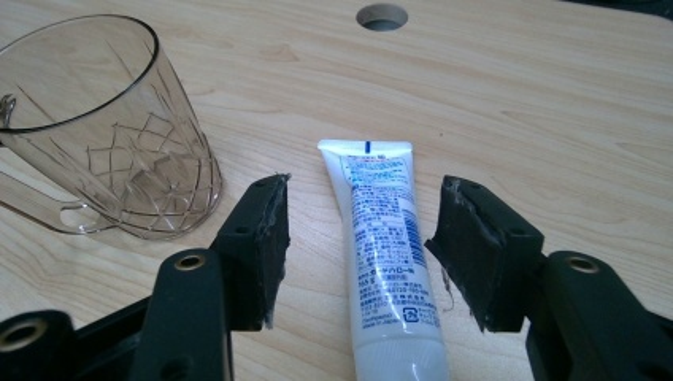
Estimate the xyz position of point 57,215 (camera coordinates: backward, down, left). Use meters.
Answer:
(-0.199, 0.014, 0.161)

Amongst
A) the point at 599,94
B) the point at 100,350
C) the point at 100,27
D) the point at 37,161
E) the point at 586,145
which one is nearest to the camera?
the point at 100,350

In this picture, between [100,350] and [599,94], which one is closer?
[100,350]

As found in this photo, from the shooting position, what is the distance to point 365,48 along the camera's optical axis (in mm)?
305

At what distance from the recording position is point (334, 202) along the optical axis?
0.217 m

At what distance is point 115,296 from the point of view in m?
0.192

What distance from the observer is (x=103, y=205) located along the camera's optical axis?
17.1 cm

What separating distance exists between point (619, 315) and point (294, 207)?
17.7cm

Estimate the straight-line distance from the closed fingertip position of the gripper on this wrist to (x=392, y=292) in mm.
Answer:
52

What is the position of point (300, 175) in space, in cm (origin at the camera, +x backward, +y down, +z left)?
(-23.1, -1.0, 2.3)

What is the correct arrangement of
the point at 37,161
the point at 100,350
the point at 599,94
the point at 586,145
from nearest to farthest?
the point at 100,350 < the point at 37,161 < the point at 586,145 < the point at 599,94

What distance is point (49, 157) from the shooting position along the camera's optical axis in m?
0.137

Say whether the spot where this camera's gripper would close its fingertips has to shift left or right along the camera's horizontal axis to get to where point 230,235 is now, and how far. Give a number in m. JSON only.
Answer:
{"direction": "left", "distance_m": 0.031}

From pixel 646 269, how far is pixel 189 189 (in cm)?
25.2

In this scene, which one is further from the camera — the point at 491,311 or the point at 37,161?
the point at 37,161

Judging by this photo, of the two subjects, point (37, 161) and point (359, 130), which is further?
point (359, 130)

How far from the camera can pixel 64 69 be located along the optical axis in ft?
0.573

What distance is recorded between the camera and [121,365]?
0.061 m

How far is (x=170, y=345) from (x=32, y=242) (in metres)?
0.233

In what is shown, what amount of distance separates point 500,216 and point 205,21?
360 millimetres

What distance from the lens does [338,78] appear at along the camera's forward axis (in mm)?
284

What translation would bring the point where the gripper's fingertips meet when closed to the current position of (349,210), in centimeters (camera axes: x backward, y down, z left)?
(-7.3, 0.4, 0.1)

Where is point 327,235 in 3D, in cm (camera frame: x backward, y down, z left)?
(-20.5, 2.7, 0.5)

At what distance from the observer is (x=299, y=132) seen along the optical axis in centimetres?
25.2

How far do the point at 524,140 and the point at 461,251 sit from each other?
0.182m

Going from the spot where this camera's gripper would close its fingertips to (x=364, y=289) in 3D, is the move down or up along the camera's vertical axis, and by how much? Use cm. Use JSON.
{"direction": "down", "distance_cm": 3.7}

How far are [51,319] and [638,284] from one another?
24.1 cm
